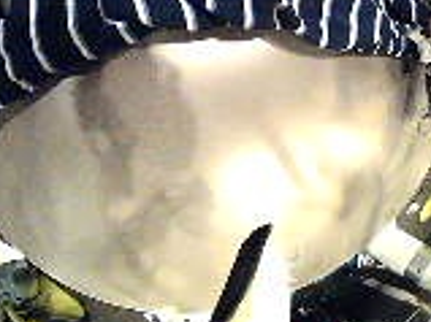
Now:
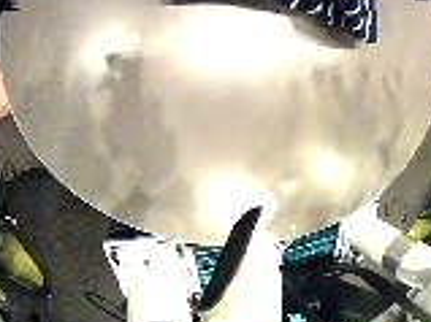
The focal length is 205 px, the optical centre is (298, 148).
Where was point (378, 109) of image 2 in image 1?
[393, 138]
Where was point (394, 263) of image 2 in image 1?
[414, 279]
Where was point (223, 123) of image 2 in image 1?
[226, 219]
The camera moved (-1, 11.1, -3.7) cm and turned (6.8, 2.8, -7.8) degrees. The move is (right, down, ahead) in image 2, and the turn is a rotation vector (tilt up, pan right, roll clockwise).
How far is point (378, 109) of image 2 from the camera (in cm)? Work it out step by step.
Match in image 1: (393, 138)
Lens distortion: too large to triangulate
Depth ≈ 35.1 cm
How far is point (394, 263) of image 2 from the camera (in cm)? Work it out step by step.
Match in image 1: (414, 279)
Lens distortion: too large to triangulate
Depth ≈ 36.0 cm
